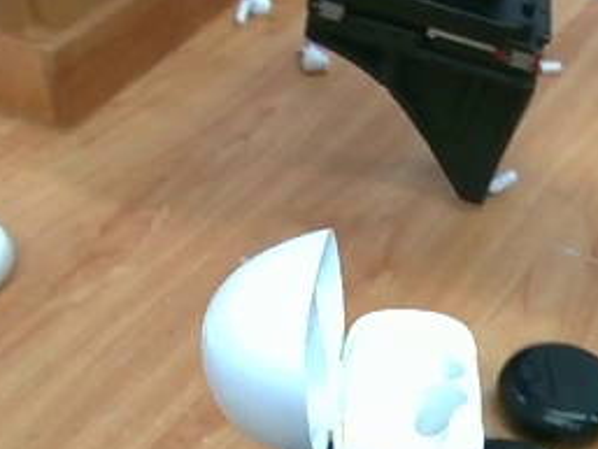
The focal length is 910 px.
> Of the two, the surface at column 70, row 312 and the surface at column 436, row 408, which one is farther back? Tell me briefly.
The surface at column 70, row 312 is the farther one.
> How far does the surface at column 205, row 5 sit from the surface at column 436, row 408? Measure in millimetres. Tell me briefly.
Around 517 millimetres.
> At what distance from the camera does the surface at column 159, row 5 appear? Measure in millimetres. Tell me briefly.
Roughly 559 millimetres from the viewpoint.
> Distance of the surface at column 108, row 138 from the lens? Measure in millimetres. Tell me briefly.
The surface at column 108, row 138 sits about 511 millimetres away.
> Find the distance between the surface at column 205, row 5 and the camera. Measure in millimetres. Tell me briefly.
Roughly 608 millimetres from the viewpoint.
> Would the surface at column 331, row 289 be farther from the viewpoint than the surface at column 110, row 398?
no
